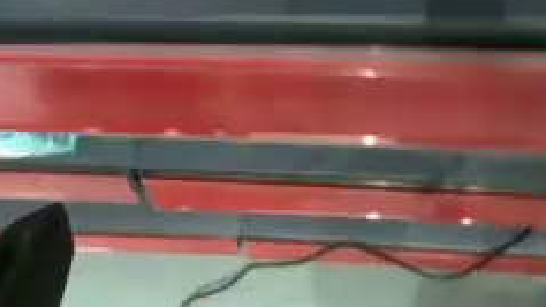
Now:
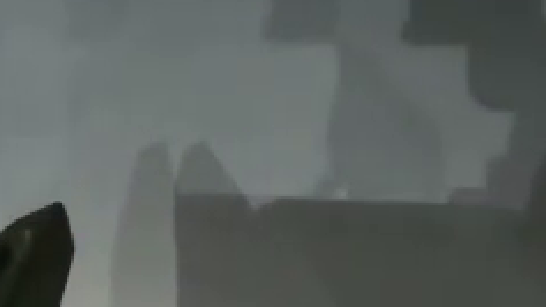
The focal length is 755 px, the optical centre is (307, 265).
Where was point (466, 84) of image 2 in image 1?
out of view
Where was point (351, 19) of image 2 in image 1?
out of view
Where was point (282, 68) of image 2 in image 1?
out of view
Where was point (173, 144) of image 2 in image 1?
out of view
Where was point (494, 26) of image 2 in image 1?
out of view
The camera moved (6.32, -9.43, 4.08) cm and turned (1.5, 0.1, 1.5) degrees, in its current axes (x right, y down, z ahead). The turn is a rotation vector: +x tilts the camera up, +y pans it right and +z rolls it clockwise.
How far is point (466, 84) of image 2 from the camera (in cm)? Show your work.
Match in image 1: out of view, so can't triangulate
Depth: about 17.2 cm
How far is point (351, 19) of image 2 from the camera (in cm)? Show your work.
Match in image 1: out of view, so can't triangulate
Depth: about 17.7 cm
